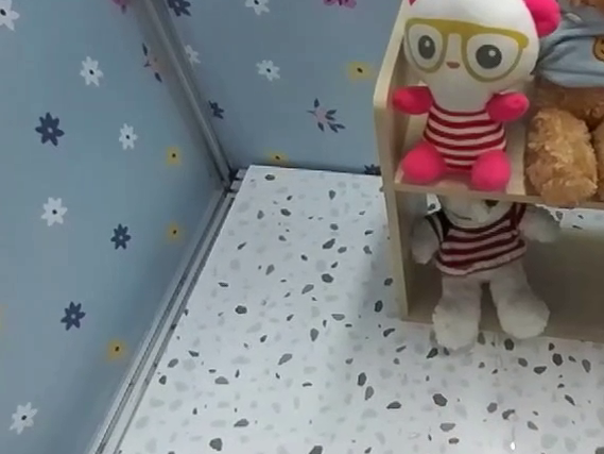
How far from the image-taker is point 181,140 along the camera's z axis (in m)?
1.00

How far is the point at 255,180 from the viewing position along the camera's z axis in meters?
1.06

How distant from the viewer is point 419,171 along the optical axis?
557 mm

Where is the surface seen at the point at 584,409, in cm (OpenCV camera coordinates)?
(36.6, 24.0, 66.5)

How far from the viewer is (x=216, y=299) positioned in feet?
2.98

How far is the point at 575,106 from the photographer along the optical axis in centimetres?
53.1

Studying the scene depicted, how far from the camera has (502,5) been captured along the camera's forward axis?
45.8 centimetres

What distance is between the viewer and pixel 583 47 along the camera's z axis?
501 millimetres

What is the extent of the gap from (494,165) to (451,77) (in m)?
0.10

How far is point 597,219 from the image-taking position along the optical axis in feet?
2.79

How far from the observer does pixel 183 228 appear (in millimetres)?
1028

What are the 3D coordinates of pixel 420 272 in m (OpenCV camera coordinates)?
(0.170, 0.066, 0.801)

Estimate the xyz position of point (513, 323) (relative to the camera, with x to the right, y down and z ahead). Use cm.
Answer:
(28.4, 13.1, 71.7)
